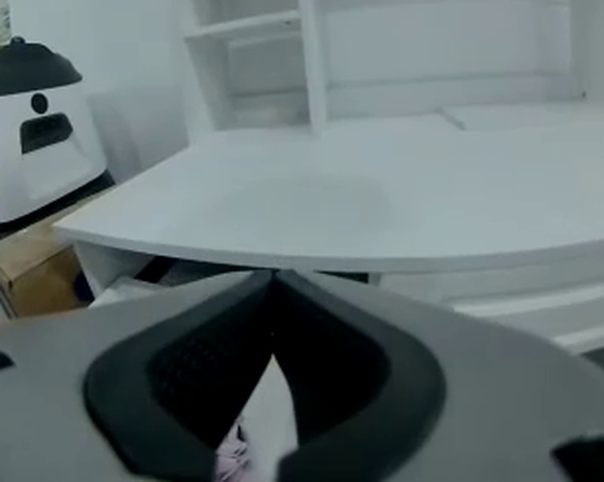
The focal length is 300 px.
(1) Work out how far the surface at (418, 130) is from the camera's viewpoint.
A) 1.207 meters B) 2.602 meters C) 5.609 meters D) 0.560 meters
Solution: D
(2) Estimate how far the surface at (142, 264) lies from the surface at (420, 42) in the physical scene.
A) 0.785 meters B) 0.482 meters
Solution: A
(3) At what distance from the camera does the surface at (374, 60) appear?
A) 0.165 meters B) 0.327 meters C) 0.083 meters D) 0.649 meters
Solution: D
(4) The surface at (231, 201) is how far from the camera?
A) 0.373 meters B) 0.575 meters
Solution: A
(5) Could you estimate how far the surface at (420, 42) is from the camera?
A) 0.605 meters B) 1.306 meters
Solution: A
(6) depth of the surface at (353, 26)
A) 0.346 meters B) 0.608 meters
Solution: B
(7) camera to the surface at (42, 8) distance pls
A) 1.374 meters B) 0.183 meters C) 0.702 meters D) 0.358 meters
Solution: C
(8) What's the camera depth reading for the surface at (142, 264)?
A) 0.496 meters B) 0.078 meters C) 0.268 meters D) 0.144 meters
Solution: A
